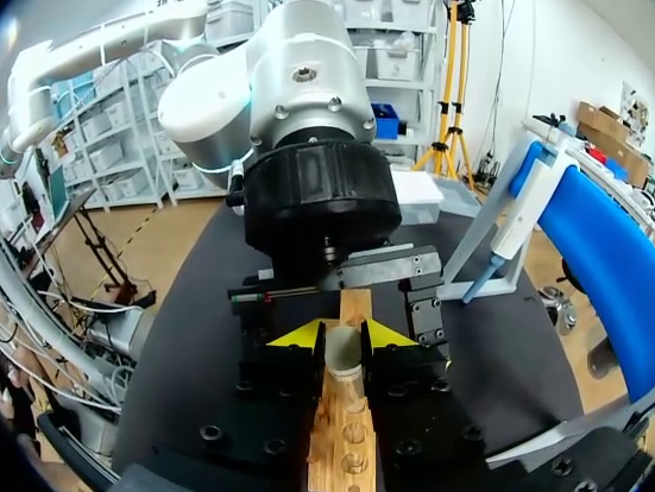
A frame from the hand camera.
Operator: Estimate the camera's range to the spot at x=515, y=294. [centimetres] Number only.
Robot: 34.3
Operator: Is the gap between the camera and the spot at x=478, y=377 smaller than 20 centimetres? Reply YES or NO.
Robot: NO.
Operator: Which is the far one, the white pipette seen at x=501, y=239 or the spot at x=353, y=189?
Robot: white pipette seen at x=501, y=239
Operator: Judging by depth only, is the spot at x=484, y=55 nearer to the viewer than the spot at x=171, y=102? Reply YES or NO.
Robot: NO.
Operator: Camera distance of the spot at x=347, y=134 (centimetres)? Number only.
Robot: 15.4
Operator: Where along the depth axis is the spot at x=319, y=19, counting from the camera (centimetres)? Number only.
Robot: 15.6
